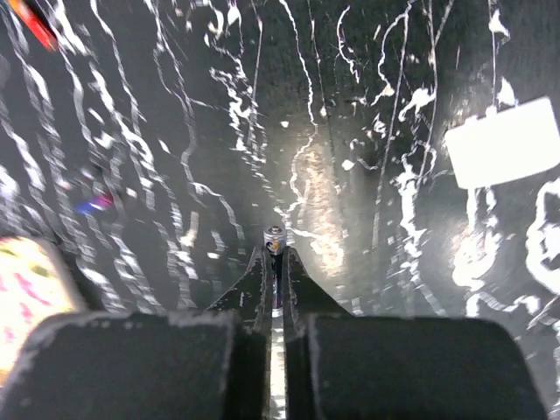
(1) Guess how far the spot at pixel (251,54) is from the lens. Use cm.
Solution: 21.6
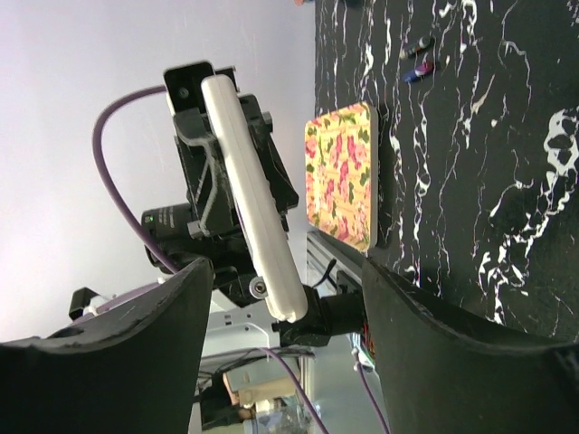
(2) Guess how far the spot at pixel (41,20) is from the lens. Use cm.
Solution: 61.4
